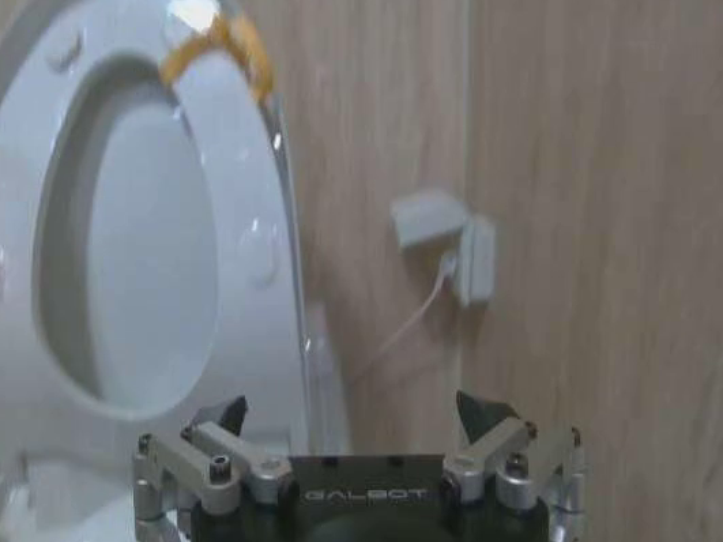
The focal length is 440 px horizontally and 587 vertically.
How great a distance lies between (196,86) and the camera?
1.555ft

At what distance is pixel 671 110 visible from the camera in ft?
1.167

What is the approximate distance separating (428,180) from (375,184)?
98 millimetres

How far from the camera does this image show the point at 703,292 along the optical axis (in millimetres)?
331

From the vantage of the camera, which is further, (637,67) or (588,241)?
(588,241)

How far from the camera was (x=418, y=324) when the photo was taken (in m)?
0.870

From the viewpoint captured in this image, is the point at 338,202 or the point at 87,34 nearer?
the point at 87,34

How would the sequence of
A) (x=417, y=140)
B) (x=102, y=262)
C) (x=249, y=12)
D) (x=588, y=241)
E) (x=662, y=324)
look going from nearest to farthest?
(x=662, y=324) → (x=588, y=241) → (x=102, y=262) → (x=249, y=12) → (x=417, y=140)

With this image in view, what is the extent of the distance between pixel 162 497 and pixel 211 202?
1.167 feet

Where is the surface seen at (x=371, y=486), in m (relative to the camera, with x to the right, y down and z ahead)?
(0.003, 0.048, 0.132)

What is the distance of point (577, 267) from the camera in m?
0.483

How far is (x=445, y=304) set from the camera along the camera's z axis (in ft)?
2.791

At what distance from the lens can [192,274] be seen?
0.523m

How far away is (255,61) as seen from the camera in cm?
44.0

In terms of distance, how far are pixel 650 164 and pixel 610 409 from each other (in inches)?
6.93

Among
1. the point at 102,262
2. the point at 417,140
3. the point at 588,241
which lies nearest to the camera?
the point at 588,241

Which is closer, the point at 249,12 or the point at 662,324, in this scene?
the point at 662,324

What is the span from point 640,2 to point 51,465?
2.281 ft

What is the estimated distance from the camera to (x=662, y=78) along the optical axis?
1.194 feet

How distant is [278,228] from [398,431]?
0.537 meters

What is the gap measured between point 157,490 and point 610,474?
43.8 centimetres

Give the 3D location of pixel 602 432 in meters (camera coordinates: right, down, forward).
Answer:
(0.238, 0.120, 0.451)

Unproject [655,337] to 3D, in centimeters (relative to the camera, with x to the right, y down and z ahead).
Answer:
(24.2, 4.1, 37.8)
